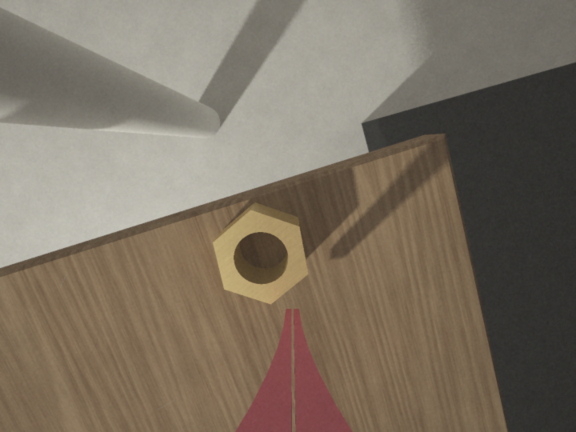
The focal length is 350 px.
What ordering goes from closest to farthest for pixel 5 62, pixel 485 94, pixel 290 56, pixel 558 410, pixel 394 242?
pixel 394 242
pixel 5 62
pixel 485 94
pixel 558 410
pixel 290 56

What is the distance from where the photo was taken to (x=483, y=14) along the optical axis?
0.957 metres

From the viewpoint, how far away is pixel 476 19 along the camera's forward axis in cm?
96.0

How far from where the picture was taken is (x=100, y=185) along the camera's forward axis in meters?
1.050

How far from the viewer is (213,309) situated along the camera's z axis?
181mm

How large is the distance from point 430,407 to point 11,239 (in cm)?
129.4

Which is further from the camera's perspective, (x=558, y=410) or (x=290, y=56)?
(x=290, y=56)

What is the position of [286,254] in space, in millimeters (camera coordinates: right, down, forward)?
(-1, 19, 174)

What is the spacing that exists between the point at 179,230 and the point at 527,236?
15.07 inches

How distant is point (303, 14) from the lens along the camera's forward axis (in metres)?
0.956

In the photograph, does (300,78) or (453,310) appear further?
(300,78)

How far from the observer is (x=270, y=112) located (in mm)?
1008

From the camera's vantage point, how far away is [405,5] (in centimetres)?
95.2

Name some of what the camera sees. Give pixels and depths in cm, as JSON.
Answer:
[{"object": "nut", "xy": [254, 276], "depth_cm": 16.4}]

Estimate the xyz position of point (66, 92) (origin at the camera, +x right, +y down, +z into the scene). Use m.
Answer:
(-0.199, -0.111, 0.313)

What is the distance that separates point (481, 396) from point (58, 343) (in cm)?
23.0

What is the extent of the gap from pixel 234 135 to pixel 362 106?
1.249 feet

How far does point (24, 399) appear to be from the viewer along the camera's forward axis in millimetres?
191
